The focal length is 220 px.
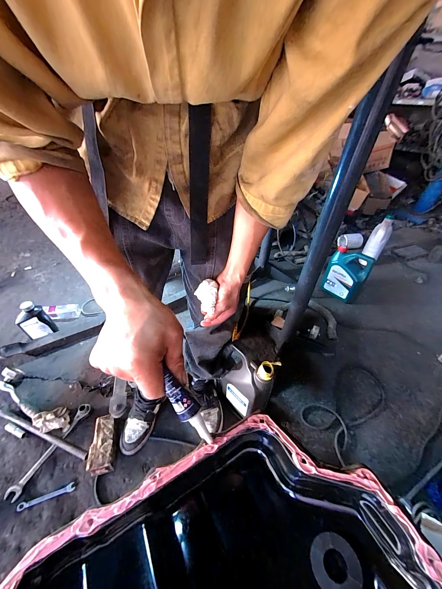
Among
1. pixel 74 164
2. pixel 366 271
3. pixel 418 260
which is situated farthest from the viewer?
pixel 418 260

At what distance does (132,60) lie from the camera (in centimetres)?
19.0

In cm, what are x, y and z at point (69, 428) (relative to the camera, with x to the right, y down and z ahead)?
(-52.8, 46.8, 77.5)

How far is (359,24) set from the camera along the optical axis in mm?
153

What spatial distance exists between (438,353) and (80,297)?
1.953 m

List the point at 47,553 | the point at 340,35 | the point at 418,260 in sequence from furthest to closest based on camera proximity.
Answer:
the point at 418,260 → the point at 47,553 → the point at 340,35

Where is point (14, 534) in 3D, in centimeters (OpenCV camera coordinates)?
(-55.4, 64.4, 59.5)

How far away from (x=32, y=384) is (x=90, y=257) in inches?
40.41

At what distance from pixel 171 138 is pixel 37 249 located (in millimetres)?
1938

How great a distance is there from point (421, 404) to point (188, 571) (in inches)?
43.84

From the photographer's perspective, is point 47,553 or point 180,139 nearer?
point 47,553

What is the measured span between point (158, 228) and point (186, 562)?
0.472m

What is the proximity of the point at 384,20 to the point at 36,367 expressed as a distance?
135.1 centimetres

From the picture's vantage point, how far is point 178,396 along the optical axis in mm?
240

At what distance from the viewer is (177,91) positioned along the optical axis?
20.7 centimetres

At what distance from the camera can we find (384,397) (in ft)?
3.017

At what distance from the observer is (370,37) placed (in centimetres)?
15.9

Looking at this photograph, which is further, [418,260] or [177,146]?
[418,260]

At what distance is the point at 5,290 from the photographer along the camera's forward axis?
1369 millimetres

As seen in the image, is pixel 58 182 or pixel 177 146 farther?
pixel 177 146

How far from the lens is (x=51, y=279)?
148.1 cm

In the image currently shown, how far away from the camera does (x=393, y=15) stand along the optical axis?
0.503 ft

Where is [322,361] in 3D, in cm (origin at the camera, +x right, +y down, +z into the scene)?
(46.3, 30.8, 101.6)
